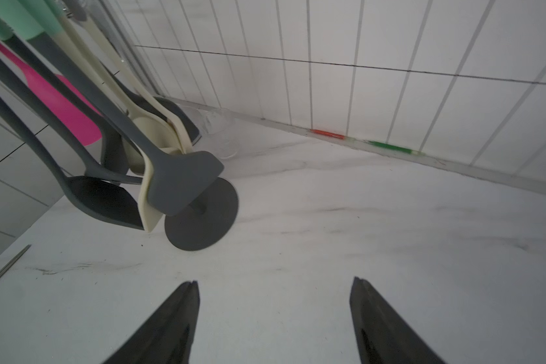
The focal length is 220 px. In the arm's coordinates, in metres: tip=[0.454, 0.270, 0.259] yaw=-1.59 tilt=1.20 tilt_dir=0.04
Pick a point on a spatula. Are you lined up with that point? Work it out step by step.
Spatula: at (185, 182)
Going straight down, the gripper lands at: (300, 349)
Error right in the image ~ -0.119 m
Error up in the image ~ 0.136 m
Image right, in the arm's axes = (cos(yaw), sin(yaw)) = (cos(-1.59), sin(-1.59)) = (-0.019, -1.000)
Image up, in the arm's axes = (-sin(yaw), cos(yaw)) = (1.000, -0.019)
Move = error right * image right + error up * image up = -0.119 * (-0.019, -1.000) + 0.136 * (1.000, -0.019) = (0.138, 0.116) m
Target = tip + move = (0.454, 0.270) + (0.138, 0.116) = (0.592, 0.386) m
Length of the move = sqrt(0.138**2 + 0.116**2) = 0.180 m
Lined up (within 0.02 m)? 0.180 >= 0.02, so no
